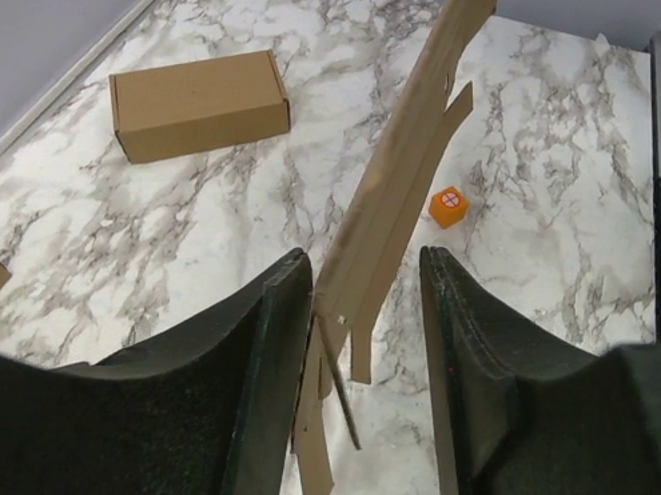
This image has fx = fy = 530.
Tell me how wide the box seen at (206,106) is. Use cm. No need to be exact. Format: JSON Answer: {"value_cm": 10}
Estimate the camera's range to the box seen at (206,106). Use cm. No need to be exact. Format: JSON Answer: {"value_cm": 57}
